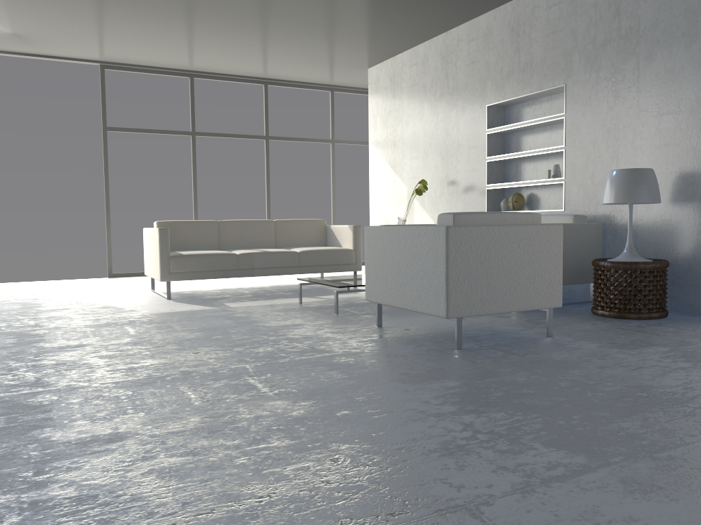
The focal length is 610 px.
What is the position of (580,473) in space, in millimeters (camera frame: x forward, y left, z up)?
(1468, -556, -511)

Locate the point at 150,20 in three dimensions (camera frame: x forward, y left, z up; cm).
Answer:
(558, 184, 223)

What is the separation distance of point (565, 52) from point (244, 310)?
10.3 feet

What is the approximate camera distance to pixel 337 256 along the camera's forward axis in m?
5.67

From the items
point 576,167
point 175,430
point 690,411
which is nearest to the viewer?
point 175,430

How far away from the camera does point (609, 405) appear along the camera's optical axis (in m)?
2.00

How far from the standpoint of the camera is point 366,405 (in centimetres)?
204

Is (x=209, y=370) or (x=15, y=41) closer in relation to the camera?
(x=209, y=370)

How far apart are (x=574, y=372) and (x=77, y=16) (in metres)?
5.25

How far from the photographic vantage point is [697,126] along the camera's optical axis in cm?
381

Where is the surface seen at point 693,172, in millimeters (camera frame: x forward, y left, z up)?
(3841, -2172, 570)

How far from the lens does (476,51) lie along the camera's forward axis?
5.65 m

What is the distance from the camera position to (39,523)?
1257 mm

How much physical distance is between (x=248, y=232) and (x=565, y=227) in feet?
9.79

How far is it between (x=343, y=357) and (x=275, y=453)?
3.79 ft

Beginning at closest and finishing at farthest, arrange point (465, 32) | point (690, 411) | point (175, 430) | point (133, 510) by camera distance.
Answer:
1. point (133, 510)
2. point (175, 430)
3. point (690, 411)
4. point (465, 32)

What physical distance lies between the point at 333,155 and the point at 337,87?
0.93 m

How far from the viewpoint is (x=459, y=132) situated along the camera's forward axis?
592 cm

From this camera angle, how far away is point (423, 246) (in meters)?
2.99

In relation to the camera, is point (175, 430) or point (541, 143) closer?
point (175, 430)

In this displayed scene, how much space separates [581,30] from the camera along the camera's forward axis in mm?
4568

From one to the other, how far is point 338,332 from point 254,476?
1.94 meters

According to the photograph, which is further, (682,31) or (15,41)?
(15,41)
